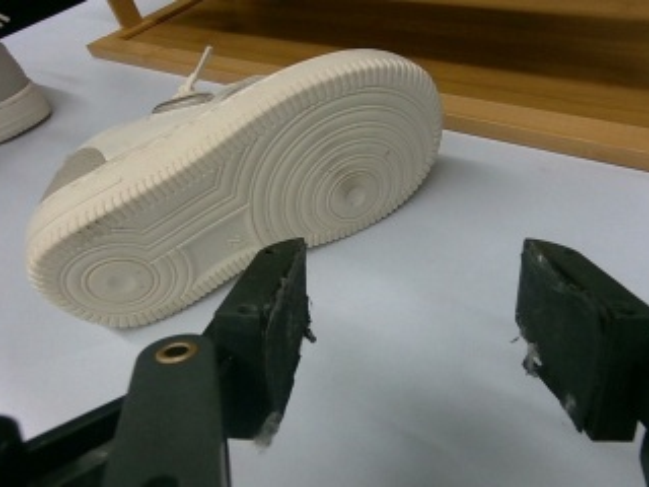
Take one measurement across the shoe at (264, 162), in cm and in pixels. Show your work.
Actual span ≈ 15.5 cm
Edge pixels: (29, 267), (433, 87)
Span in the image = √((433 - 29)² + (267 - 87)²) = 442 px
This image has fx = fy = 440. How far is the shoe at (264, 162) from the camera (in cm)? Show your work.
Depth = focal length · actual span / span in the image = 440 · 15.5 / 442 = 15.4 cm
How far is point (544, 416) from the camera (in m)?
0.134
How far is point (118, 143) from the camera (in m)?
0.156
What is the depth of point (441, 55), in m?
0.291
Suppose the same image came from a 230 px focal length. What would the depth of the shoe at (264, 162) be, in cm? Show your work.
Depth = focal length · actual span / span in the image = 230 · 15.5 / 442 = 8.1 cm
